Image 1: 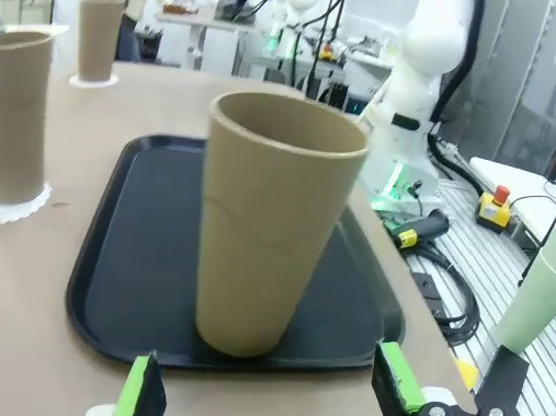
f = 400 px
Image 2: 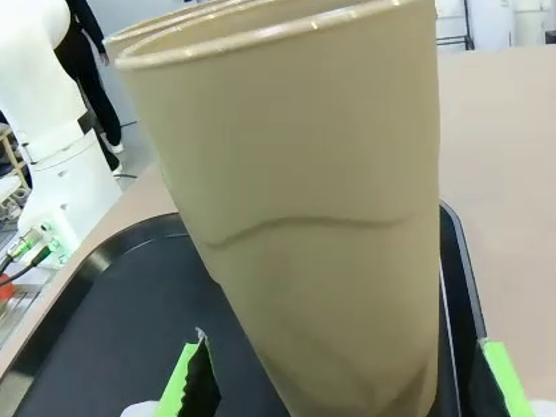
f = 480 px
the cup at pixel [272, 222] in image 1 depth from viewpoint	18 cm
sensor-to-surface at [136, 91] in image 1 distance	71 cm
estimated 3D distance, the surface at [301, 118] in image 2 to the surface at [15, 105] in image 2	57 cm
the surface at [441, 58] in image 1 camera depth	62 cm
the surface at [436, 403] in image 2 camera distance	18 cm
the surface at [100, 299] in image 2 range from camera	31 cm
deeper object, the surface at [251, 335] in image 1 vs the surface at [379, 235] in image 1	The surface at [379, 235] in image 1
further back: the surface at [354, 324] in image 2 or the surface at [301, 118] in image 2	The surface at [354, 324] in image 2
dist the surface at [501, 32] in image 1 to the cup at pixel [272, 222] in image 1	328 cm
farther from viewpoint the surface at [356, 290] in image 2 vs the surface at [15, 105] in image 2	The surface at [15, 105] in image 2
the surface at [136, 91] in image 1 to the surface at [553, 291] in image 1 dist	78 cm
